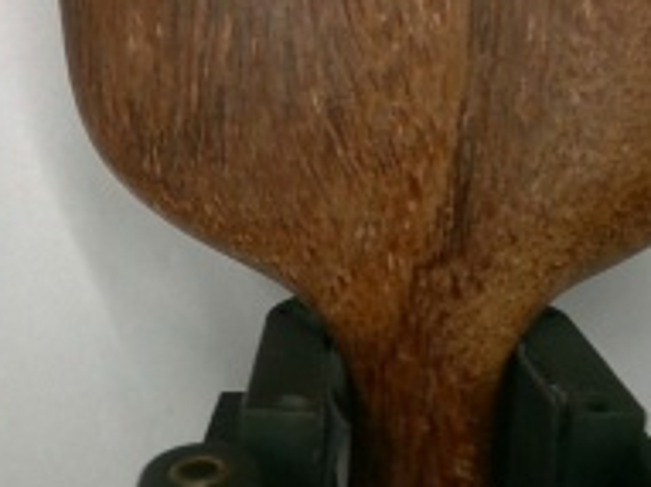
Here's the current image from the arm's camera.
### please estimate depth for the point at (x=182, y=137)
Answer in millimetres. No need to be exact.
74 mm.

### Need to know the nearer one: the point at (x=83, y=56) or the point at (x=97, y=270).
The point at (x=83, y=56).

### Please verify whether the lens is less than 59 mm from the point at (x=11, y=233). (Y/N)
N.

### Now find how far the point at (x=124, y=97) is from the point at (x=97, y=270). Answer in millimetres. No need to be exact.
45 mm.

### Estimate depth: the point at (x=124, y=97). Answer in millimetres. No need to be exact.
74 mm.

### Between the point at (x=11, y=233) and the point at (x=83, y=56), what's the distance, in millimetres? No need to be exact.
49 mm.

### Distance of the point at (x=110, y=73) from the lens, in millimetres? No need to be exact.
74 mm.

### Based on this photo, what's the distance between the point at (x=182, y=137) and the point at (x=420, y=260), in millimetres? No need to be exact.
26 mm.

